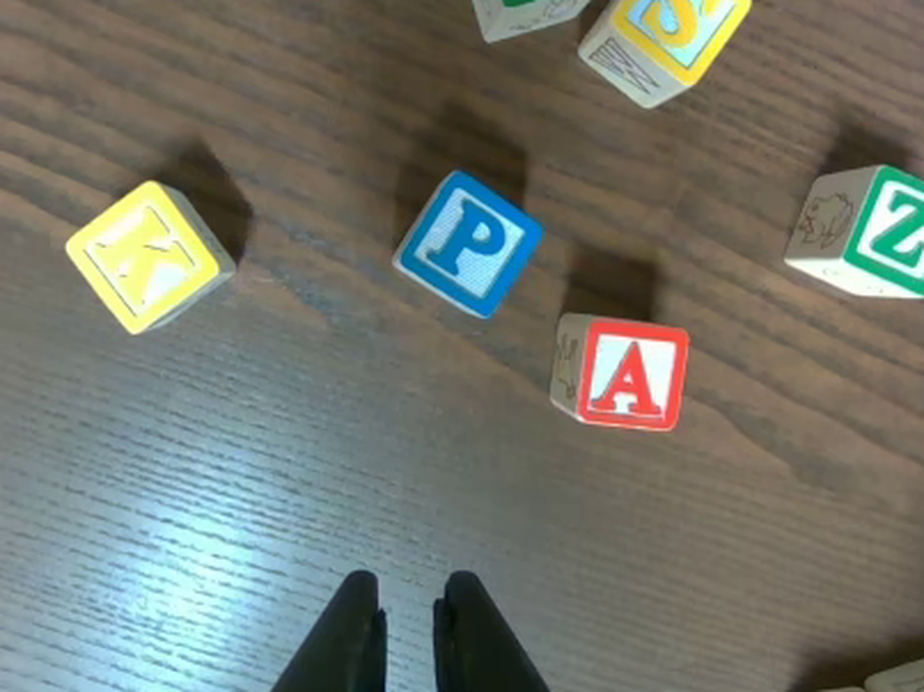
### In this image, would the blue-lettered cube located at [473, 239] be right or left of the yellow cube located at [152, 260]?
right

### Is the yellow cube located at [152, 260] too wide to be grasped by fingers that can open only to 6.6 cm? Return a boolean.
false

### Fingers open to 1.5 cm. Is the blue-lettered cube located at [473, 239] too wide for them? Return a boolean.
true

